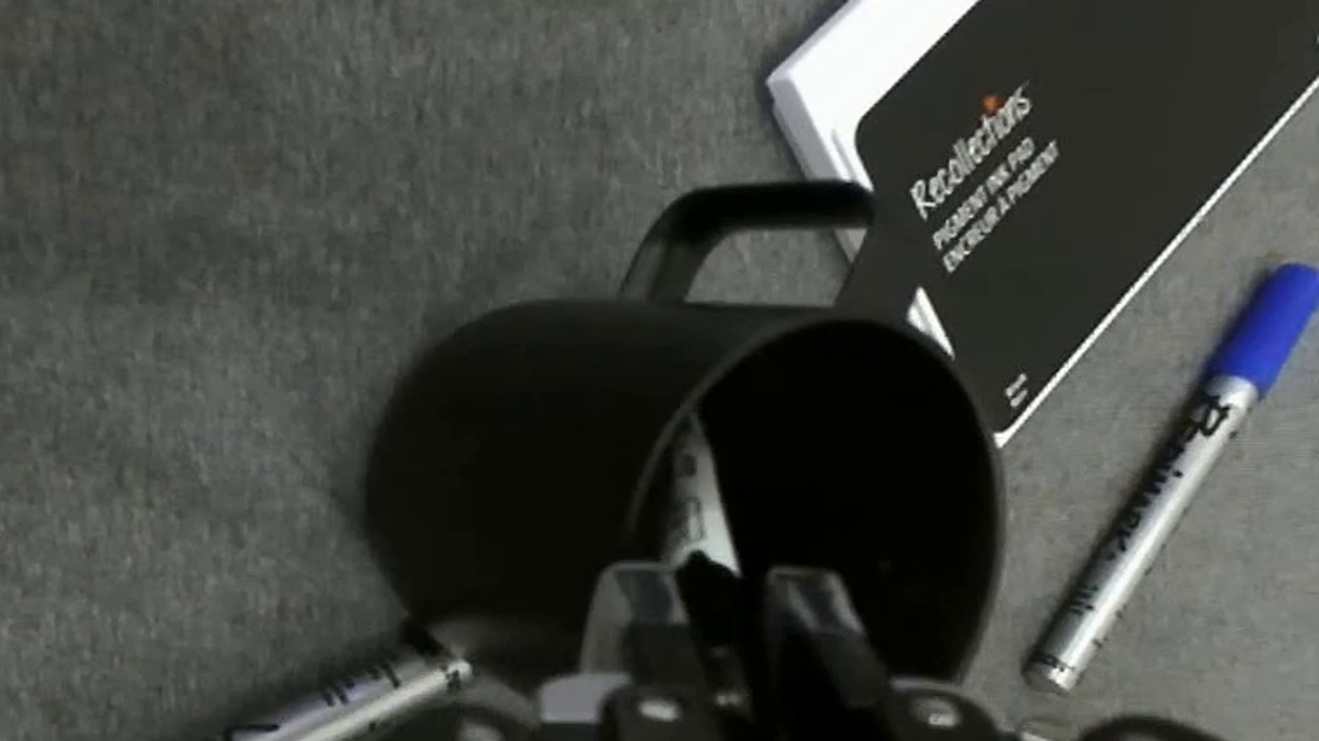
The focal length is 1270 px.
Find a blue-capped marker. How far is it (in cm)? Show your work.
Position in the image: (1243, 367)
Endpoints: (1037, 684), (1309, 268)
Size in the image = √((1309 − 1037)² + (684 − 268)²) = 497 px
Physical size ≈ 16.1 cm
Distance from the camera = focal length × physical size / size in the image = 1270 × 16.1 / 497 = 41.1 cm
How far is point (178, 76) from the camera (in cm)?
23.7
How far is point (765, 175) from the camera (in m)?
0.306
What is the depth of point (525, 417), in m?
0.218
